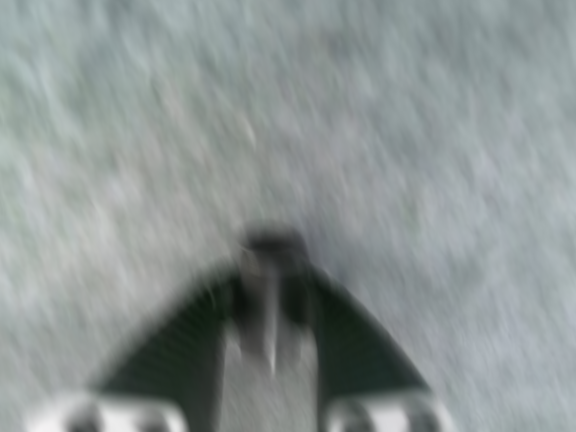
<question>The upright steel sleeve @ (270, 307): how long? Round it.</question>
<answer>Approx. 4cm</answer>
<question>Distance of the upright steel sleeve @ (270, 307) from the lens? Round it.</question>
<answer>Approx. 11cm</answer>
